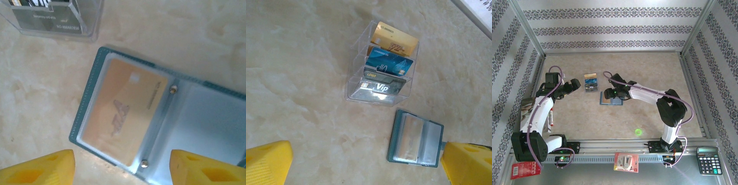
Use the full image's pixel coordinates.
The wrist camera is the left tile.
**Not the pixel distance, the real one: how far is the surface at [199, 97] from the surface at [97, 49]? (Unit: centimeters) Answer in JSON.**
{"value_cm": 10.7}

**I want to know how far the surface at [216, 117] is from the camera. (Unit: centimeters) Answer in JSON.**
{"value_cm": 13.2}

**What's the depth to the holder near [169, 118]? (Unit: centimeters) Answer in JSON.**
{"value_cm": 14.2}

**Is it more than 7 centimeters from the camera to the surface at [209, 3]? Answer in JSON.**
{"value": true}

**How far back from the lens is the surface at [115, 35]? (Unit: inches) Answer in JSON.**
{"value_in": 6.7}

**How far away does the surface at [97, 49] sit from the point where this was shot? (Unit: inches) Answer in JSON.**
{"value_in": 6.9}

